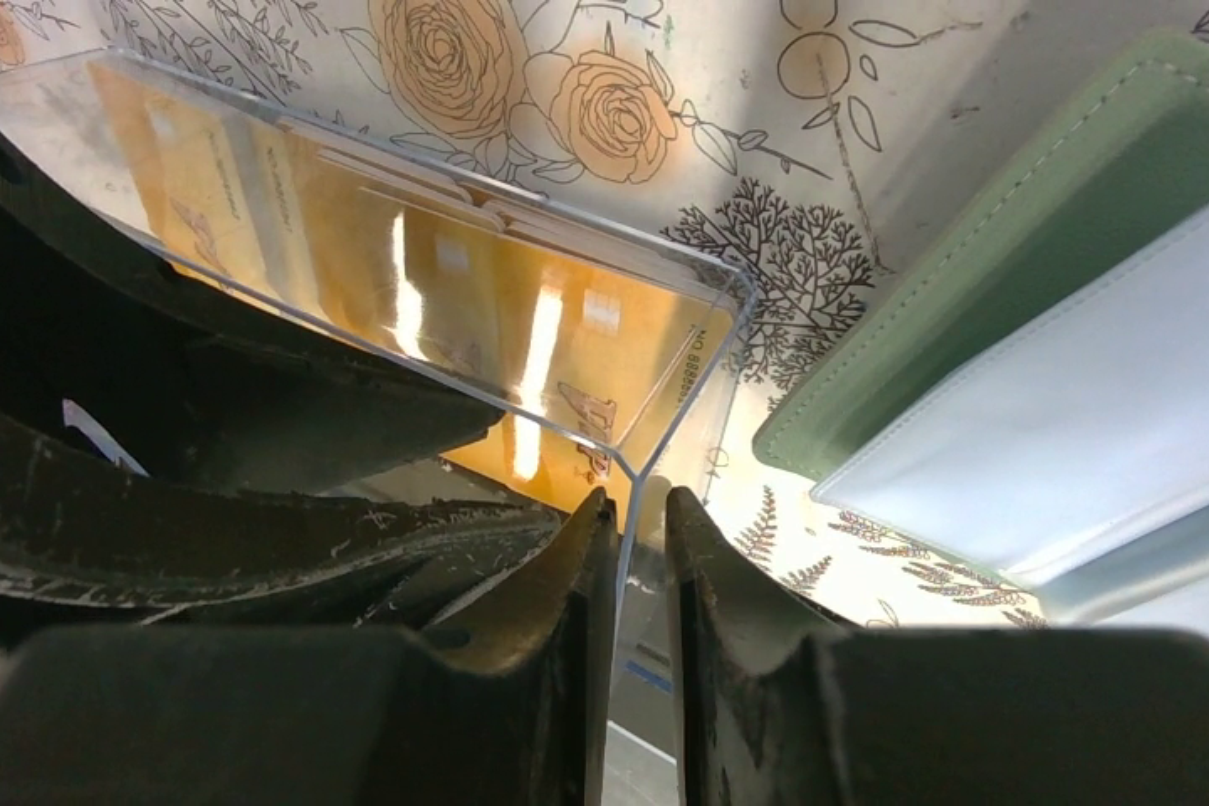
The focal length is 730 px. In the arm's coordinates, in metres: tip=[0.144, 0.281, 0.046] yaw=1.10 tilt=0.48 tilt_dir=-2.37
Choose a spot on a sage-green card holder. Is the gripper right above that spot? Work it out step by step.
Sage-green card holder: at (1179, 130)
Spot straight below the gripper: (706, 401)
Gap right in the image ≈ 0.067 m
Gap up in the image ≈ 0.076 m
Image right, in the arm's axes = (cos(yaw), sin(yaw)) = (cos(1.10), sin(1.10)) = (0.454, 0.891)
Image up, in the arm's axes = (-sin(yaw), cos(yaw)) = (-0.891, 0.454)
Move = gap right × image right + gap up × image up = 0.067 × (0.454, 0.891) + 0.076 × (-0.891, 0.454) = (-0.037, 0.094) m
Target = tip + move = (0.144, 0.281) + (-0.037, 0.094) = (0.107, 0.375) m
Length of the move = √((-0.037)² + 0.094²) = 0.101 m
Lined up (within 0.02 m)? 0.101 ≥ 0.02, so no
